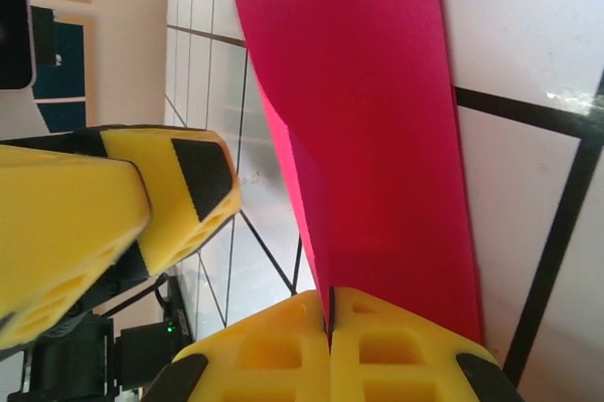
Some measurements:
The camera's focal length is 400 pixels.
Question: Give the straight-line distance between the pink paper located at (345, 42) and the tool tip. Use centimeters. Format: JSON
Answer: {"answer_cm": 7.9}

